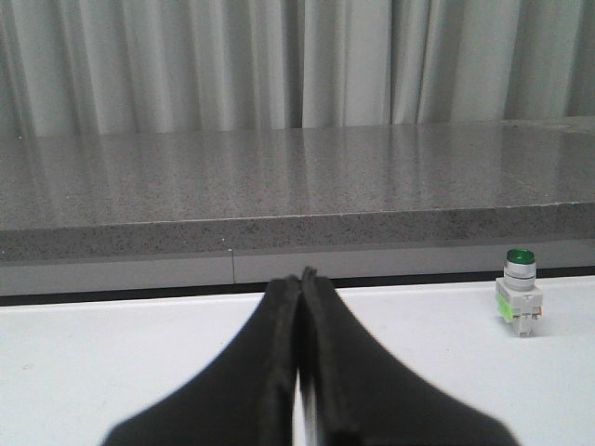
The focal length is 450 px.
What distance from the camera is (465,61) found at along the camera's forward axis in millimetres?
1131

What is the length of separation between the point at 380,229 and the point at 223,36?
719 millimetres

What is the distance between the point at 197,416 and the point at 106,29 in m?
1.163

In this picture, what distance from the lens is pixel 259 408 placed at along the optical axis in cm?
6.4

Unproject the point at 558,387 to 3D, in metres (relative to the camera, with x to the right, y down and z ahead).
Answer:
(0.213, 0.152, 0.377)

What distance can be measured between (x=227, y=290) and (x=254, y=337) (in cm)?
48.1

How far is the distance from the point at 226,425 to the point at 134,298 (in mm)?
536

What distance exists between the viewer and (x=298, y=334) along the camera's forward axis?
104 mm

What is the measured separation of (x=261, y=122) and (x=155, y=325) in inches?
29.21

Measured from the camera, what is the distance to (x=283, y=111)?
111.0 centimetres

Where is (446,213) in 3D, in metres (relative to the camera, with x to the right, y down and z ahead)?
(0.168, 0.012, 0.516)

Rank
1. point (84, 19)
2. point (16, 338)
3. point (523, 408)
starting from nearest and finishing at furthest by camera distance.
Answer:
point (523, 408), point (16, 338), point (84, 19)

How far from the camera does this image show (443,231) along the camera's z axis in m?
0.523

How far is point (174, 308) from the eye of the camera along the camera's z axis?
52.0 centimetres

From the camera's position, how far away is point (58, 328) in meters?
0.490

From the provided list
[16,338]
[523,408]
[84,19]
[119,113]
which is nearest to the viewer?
[523,408]

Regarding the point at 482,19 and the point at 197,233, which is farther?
the point at 482,19

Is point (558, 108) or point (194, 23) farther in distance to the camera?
point (558, 108)

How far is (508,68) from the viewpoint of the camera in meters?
1.115

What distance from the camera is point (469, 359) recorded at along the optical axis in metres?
0.415

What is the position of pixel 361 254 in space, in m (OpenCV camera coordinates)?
(0.073, 0.060, 0.532)

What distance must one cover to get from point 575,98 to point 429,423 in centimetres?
133.0

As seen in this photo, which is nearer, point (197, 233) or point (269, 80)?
point (197, 233)
